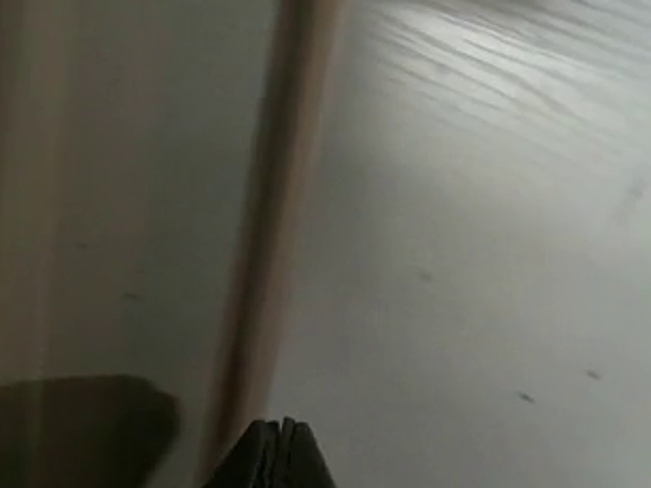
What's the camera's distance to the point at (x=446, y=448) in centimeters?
27.2 centimeters
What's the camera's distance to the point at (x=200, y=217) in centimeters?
26.9 centimeters
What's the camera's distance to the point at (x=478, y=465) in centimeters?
27.2 centimeters
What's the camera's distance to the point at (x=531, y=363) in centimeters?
26.5 centimeters
